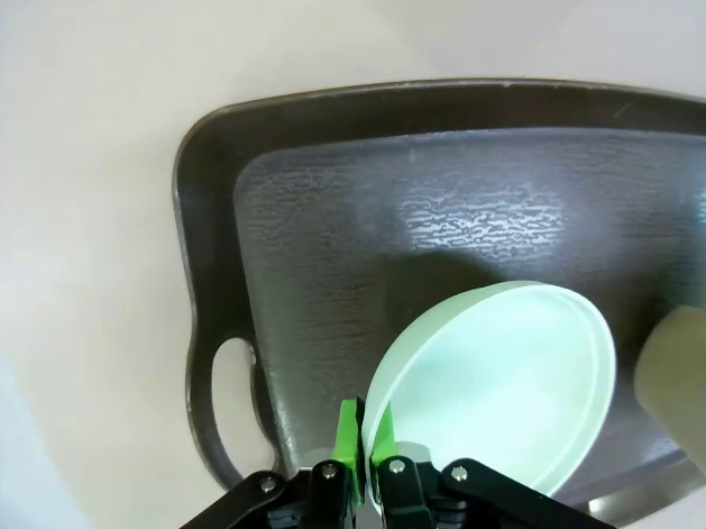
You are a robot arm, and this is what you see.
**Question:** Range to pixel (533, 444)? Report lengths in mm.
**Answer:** around 179 millimetres

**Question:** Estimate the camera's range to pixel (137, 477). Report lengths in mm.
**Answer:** around 200 millimetres

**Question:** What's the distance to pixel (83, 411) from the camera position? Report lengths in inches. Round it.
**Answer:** around 7 inches

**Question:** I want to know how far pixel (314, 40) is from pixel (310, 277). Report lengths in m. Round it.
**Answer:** around 0.11 metres

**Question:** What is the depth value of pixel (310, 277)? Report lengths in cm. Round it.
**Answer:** around 18 centimetres

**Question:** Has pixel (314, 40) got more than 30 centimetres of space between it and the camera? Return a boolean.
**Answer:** false

